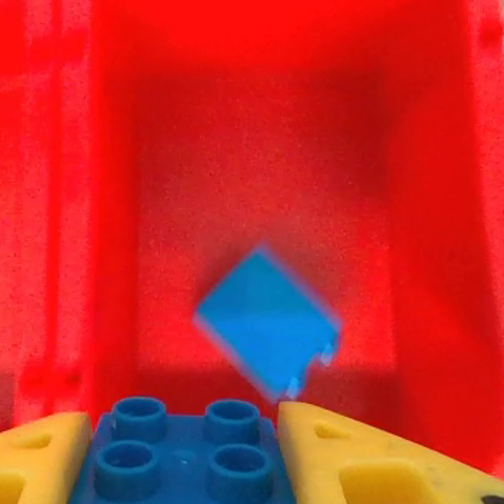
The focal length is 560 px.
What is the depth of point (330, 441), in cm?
7.6
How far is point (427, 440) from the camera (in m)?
0.184
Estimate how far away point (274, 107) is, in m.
0.225
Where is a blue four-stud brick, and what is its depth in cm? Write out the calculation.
Position in the image: (186, 470)
Edges: (77, 483), (289, 483)
Span in pixels = 289 - 77 = 212 px
Physical span: about 2.6 cm
Depth = focal length * physical span / span in pixels = 560 * 2.6 / 212 = 6.9 cm
